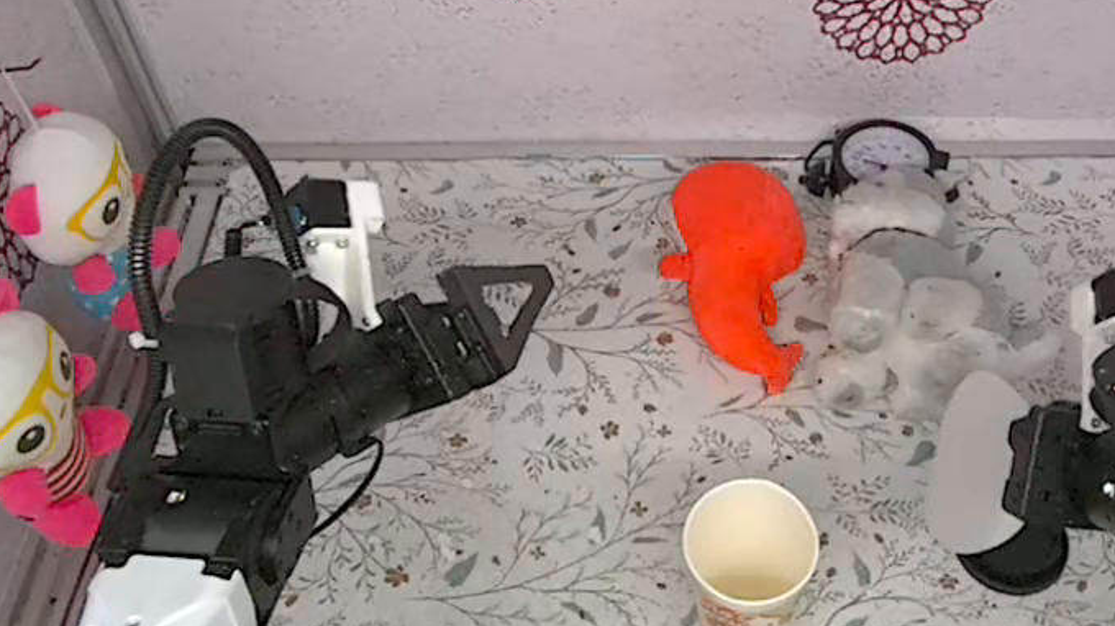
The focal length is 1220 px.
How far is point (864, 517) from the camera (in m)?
0.98
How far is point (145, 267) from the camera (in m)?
0.56
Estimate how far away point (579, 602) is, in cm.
93.6
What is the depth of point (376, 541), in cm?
96.7
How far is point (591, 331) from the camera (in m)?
1.10
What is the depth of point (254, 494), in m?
0.58
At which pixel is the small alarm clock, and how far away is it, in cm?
(860, 148), 121.6 cm
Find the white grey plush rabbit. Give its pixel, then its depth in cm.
(910, 326), 96.9 cm
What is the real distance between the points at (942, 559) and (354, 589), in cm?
45.7
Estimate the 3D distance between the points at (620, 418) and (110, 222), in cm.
44.2
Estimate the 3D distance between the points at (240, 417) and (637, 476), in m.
0.46
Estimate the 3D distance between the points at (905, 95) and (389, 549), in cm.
66.6
